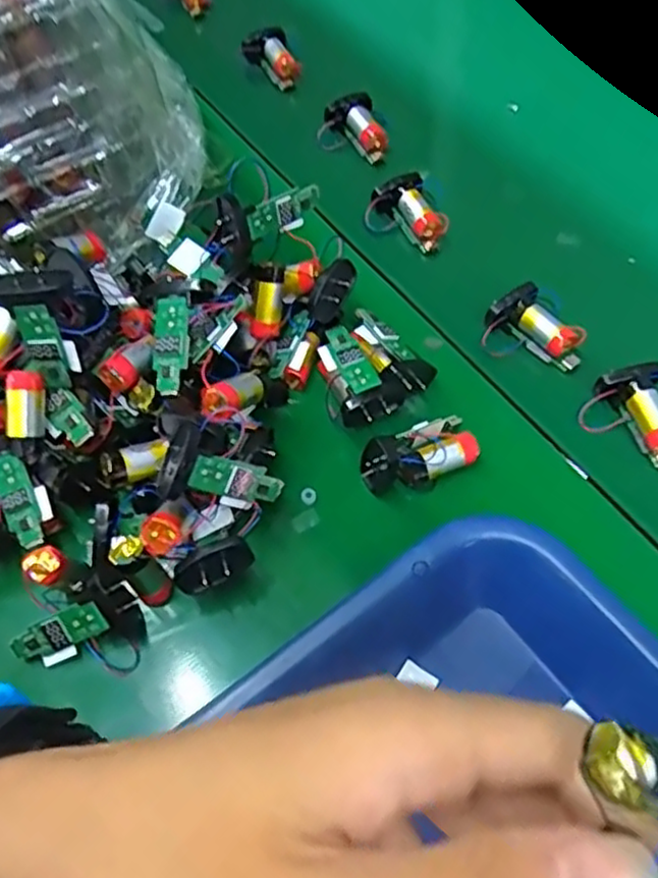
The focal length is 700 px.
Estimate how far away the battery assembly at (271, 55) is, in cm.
50.7
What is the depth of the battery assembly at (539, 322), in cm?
37.0
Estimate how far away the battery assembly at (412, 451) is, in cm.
33.0
